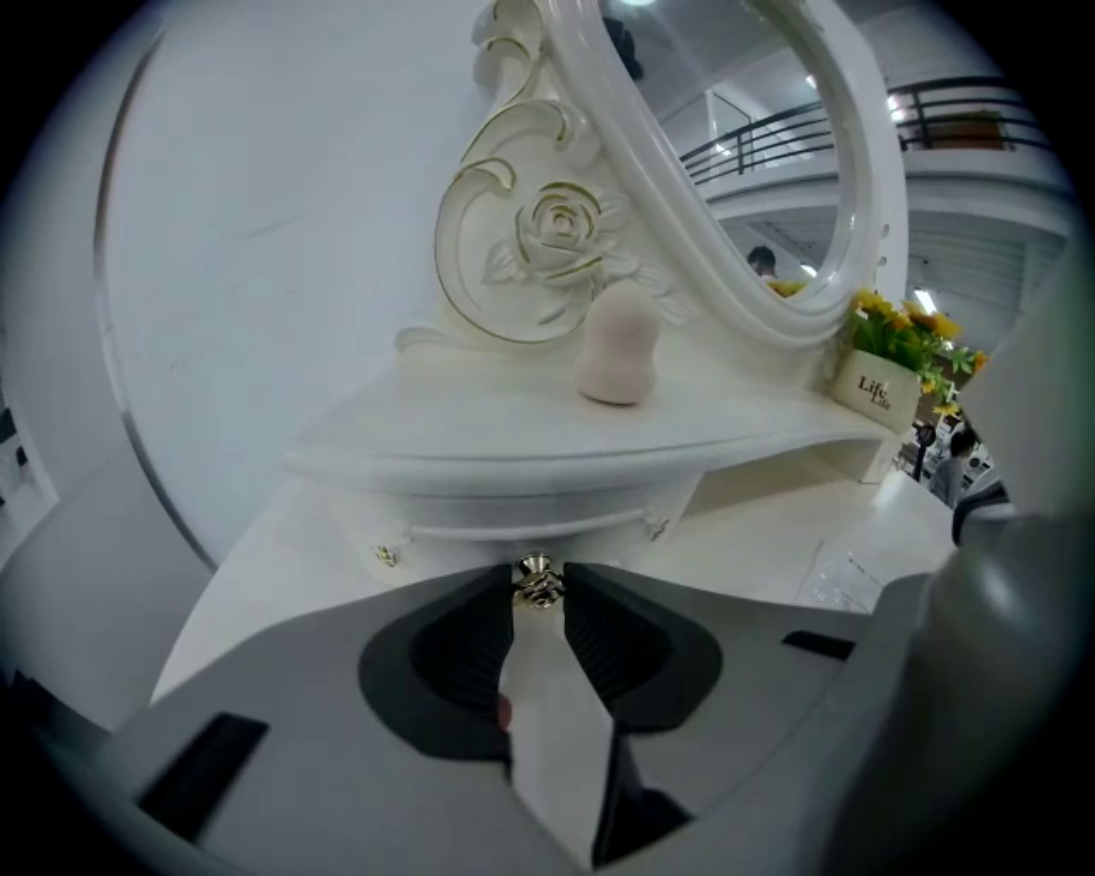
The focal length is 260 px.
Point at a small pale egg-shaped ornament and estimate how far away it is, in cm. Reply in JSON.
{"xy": [613, 370], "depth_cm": 11.3}
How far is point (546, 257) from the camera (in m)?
0.146
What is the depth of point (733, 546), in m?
0.151
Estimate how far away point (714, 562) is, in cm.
14.1
